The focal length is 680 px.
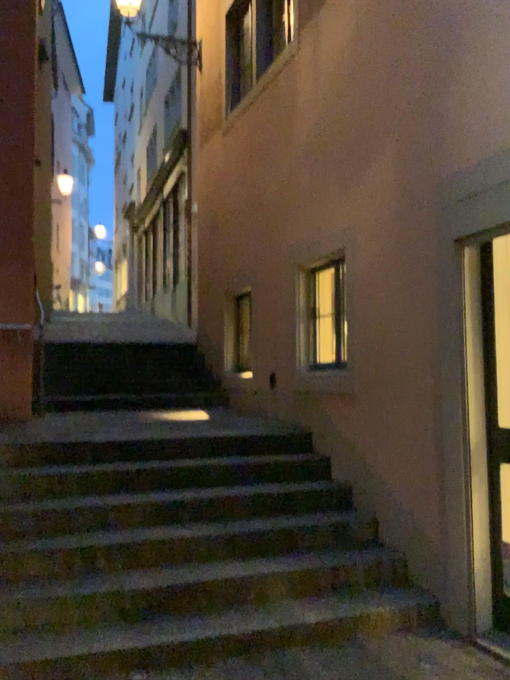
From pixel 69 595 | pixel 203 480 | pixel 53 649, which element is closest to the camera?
pixel 53 649

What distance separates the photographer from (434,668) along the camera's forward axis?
3.29 metres

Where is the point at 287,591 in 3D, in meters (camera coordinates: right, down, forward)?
(0.18, 1.44, 3.93)

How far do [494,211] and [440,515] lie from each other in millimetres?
1724

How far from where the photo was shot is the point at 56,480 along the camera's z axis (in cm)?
462

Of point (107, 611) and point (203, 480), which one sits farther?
point (203, 480)

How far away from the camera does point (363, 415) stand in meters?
4.76

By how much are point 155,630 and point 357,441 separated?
195 cm

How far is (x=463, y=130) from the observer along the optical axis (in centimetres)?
373

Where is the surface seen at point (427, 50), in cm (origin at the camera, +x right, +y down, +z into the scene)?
(104, -175, 408)

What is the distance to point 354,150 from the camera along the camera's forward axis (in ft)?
16.1

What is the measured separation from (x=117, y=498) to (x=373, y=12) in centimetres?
376

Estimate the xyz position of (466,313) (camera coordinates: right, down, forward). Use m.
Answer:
(1.15, -0.15, 3.71)

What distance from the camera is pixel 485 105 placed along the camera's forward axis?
11.6 feet

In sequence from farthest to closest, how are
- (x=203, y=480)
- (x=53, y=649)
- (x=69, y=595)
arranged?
(x=203, y=480) → (x=69, y=595) → (x=53, y=649)

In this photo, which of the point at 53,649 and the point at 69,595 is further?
the point at 69,595

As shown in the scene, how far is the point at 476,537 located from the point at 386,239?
1.93 metres

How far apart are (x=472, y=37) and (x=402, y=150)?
0.83 metres

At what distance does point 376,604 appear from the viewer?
3854 millimetres

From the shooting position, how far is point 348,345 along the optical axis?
196 inches

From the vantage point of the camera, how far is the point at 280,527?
4436mm

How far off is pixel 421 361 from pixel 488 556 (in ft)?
3.79
